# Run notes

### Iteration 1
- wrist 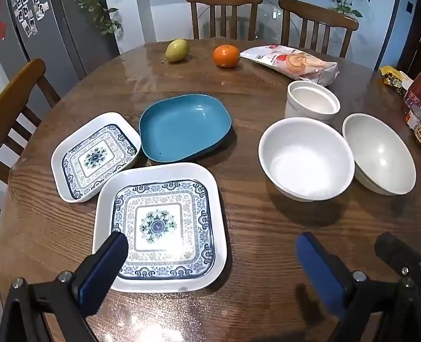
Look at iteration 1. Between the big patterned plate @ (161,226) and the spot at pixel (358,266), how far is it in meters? 0.243 metres.

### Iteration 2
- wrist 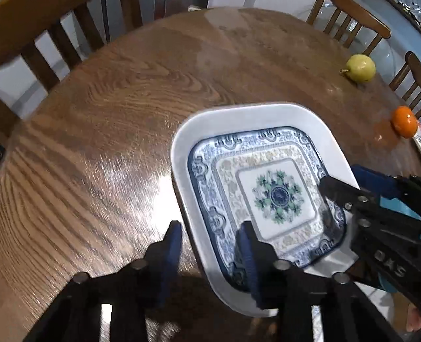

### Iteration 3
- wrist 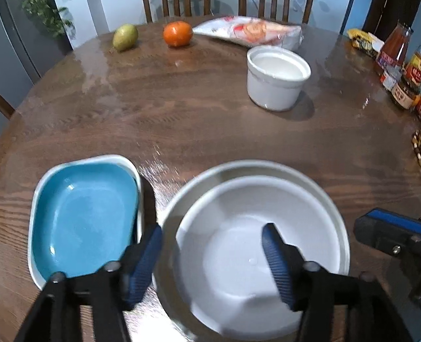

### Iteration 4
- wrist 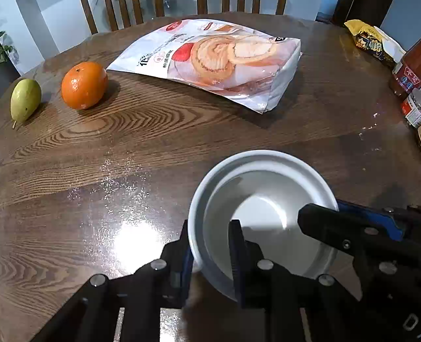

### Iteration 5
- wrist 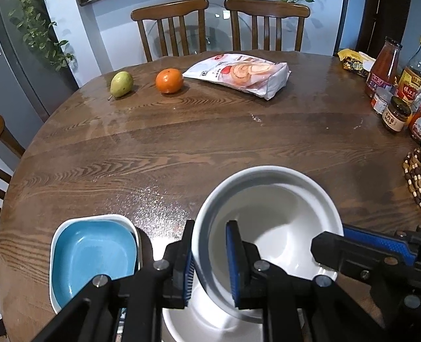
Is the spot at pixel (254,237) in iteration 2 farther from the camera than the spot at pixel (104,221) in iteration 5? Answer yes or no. No.
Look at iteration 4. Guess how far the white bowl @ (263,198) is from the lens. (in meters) 0.135 metres.
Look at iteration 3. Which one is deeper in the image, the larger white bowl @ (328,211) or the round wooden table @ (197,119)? The round wooden table.
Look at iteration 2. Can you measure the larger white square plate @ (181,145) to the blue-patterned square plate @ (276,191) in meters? 0.082 metres.
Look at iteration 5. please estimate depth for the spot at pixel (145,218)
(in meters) 0.253 metres.
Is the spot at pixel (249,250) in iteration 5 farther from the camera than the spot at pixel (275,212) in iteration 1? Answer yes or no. No.
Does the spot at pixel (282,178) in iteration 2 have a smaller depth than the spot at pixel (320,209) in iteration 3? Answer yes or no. No.
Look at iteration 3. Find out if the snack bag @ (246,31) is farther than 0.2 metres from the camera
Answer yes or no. Yes.
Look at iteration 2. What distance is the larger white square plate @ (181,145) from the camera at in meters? 0.145 metres.
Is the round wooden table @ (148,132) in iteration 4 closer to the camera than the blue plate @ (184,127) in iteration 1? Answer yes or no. Yes.
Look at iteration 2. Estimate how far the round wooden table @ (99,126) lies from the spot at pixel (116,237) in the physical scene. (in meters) 0.096 metres.
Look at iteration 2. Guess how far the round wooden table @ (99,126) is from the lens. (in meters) 0.153 metres.
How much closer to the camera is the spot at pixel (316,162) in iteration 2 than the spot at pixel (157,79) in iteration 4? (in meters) 0.055 metres.
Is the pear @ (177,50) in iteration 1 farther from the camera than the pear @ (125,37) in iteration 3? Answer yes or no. Yes.
